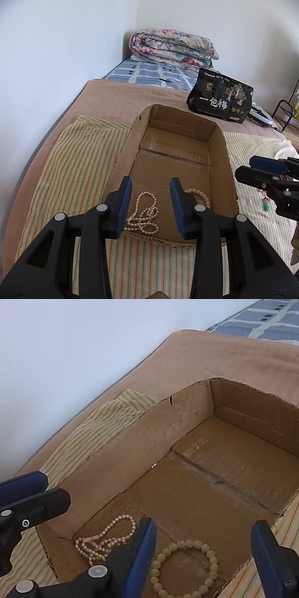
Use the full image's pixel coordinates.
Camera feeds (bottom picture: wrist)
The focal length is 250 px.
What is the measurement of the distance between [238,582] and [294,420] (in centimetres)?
16.9

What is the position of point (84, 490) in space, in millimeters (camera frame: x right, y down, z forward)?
(-69, 43, 261)

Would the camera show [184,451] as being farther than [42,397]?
No

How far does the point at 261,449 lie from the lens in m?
0.271

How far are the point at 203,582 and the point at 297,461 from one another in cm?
16.5

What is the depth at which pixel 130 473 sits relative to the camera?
28.9 centimetres

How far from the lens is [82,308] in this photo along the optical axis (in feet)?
1.331

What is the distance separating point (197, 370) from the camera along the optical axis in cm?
45.2

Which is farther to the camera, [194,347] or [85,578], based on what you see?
[194,347]

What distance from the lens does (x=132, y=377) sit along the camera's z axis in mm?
498

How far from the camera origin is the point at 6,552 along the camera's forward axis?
0.107 m

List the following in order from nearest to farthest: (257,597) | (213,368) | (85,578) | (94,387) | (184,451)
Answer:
(85,578)
(257,597)
(184,451)
(213,368)
(94,387)

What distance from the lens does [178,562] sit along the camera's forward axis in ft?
0.691

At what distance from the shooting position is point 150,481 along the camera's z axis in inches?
11.30

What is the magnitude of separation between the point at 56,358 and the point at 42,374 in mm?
39

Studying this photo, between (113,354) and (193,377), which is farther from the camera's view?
(113,354)

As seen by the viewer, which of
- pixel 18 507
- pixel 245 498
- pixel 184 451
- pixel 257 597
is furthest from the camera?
pixel 184 451

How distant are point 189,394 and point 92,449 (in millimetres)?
160

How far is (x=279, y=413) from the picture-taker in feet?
0.796

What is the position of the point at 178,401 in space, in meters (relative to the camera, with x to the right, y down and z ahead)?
(0.033, -0.056, 0.297)

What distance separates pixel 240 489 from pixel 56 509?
0.176m

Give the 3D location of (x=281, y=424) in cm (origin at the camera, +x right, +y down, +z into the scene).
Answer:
(14.1, -2.8, 24.8)

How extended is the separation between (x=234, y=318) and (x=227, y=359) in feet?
1.183
